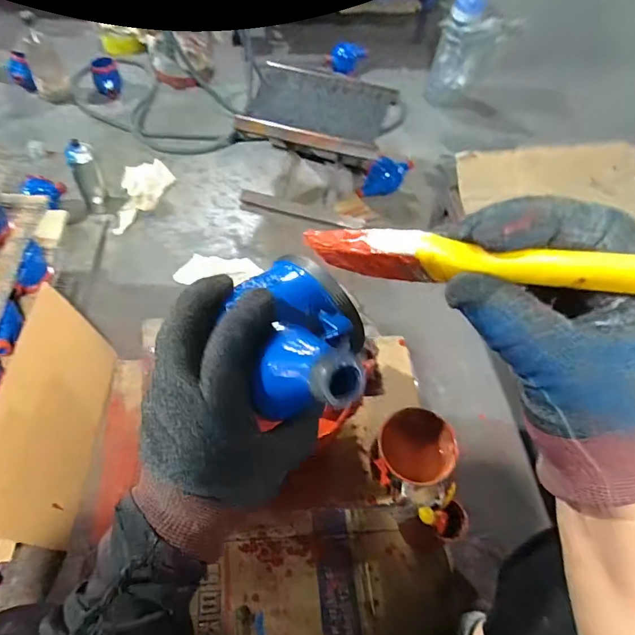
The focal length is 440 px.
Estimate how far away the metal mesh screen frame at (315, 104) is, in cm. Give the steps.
Edges: (247, 102), (382, 130)
Actual span ≈ 32.6 cm
Apparent span = √((382 − 247)² + (130 − 102)²) = 138 px
Depth = focal length × actual span / apparent span = 440 × 32.6 / 138 = 103.9 cm
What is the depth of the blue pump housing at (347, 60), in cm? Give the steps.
Edges: (328, 57), (366, 57)
Actual span ≈ 12.9 cm
Apparent span = 366 − 328 = 38 px
Depth = focal length × actual span / apparent span = 440 × 12.9 / 38 = 149.4 cm
